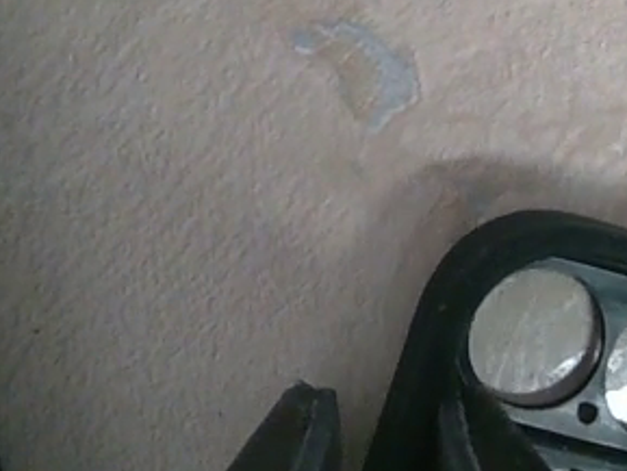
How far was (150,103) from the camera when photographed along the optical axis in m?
0.09

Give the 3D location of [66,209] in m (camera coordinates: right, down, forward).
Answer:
(-0.027, -0.003, 0.094)

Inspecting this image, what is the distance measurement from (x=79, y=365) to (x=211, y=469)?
1.9 cm

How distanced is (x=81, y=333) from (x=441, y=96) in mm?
48

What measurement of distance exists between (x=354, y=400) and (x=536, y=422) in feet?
0.07

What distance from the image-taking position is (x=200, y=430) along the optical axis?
0.10 m

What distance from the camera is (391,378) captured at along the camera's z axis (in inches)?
3.97

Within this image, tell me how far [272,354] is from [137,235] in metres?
0.02

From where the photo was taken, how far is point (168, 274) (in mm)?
96

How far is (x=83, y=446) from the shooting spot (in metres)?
0.10

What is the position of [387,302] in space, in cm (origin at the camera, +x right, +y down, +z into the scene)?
(0.9, 0.8, 9.9)

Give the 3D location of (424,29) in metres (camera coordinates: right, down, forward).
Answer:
(0.012, -0.023, 0.093)

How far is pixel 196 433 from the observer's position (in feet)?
0.33

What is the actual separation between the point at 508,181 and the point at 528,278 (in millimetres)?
12

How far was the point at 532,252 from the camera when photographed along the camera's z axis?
0.10m

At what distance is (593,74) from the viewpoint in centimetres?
9.5

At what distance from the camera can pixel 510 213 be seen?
0.10m

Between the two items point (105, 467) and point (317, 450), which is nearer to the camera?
point (317, 450)
